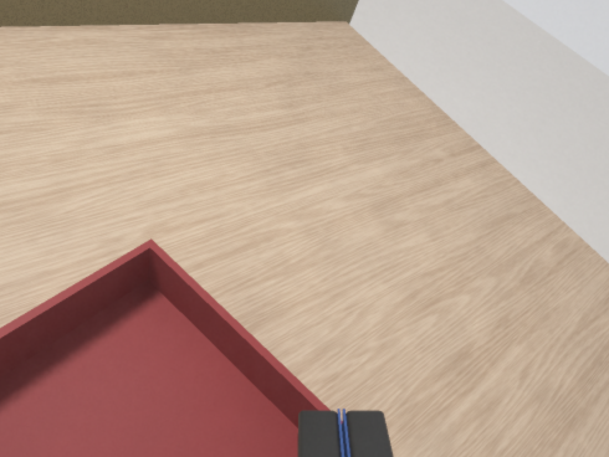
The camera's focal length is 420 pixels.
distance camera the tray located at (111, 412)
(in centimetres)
28.2 centimeters

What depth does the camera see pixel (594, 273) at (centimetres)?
54.6 centimeters

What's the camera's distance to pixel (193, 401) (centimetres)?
30.1 centimeters

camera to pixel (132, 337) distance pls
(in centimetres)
31.6 centimeters

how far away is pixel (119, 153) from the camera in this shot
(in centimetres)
42.8 centimeters

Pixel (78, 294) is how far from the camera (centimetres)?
28.2 centimeters

